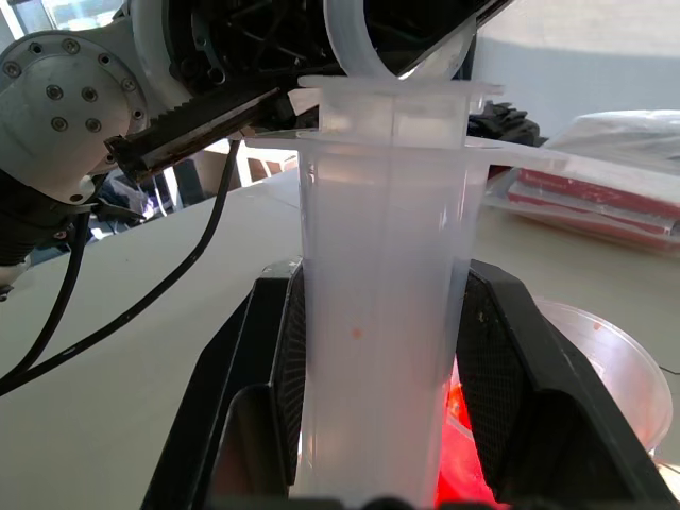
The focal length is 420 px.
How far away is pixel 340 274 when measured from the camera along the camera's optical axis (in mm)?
83

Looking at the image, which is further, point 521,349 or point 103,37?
point 103,37

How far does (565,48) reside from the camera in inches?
30.77

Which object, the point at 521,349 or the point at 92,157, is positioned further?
the point at 92,157

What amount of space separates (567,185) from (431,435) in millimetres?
424

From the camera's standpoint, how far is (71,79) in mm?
162

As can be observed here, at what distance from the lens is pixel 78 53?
162mm

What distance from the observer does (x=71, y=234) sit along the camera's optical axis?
0.22m

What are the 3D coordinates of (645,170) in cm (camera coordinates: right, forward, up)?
(32.9, 44.0, 9.0)

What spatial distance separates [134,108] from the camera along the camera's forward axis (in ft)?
0.57

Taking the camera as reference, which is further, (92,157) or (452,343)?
(92,157)

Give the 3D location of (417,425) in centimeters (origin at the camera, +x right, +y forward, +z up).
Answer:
(1.8, 9.2, -3.7)

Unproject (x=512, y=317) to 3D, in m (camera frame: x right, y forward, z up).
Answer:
(0.029, 0.069, -0.010)

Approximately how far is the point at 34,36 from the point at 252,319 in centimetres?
16.3

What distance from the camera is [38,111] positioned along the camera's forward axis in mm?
161

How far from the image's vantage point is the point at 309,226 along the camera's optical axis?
0.08 metres

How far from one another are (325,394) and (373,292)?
26 millimetres

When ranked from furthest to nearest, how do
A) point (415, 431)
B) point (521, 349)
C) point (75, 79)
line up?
point (75, 79) → point (415, 431) → point (521, 349)

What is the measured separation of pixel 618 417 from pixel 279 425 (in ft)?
0.16

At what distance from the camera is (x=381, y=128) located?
7.6 centimetres

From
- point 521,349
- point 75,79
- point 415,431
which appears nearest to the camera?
point 521,349

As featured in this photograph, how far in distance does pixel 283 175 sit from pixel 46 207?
575 mm

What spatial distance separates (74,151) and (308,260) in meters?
0.14
